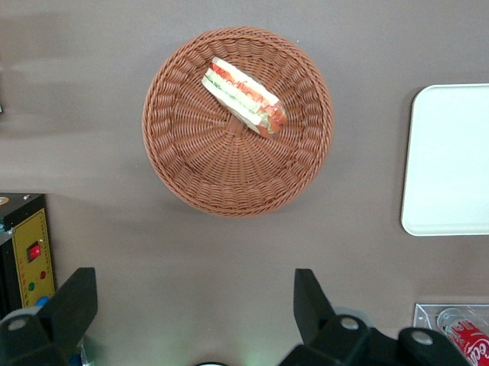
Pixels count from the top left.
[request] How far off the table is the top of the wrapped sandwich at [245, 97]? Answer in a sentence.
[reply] Measured up from the table, the highest point of the wrapped sandwich at [245, 97] is at 0.137 metres.
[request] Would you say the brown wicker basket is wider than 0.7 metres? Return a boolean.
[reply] false
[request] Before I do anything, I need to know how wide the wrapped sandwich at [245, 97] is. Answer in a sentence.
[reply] The breadth of the wrapped sandwich at [245, 97] is about 0.054 metres.
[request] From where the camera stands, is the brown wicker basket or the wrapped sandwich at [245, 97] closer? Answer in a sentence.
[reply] Of the two, the brown wicker basket and the wrapped sandwich at [245, 97], the one nearest the camera is the wrapped sandwich.
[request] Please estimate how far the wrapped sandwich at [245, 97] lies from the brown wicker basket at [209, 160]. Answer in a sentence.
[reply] The distance of the wrapped sandwich at [245, 97] from the brown wicker basket at [209, 160] is about 0.154 metres.
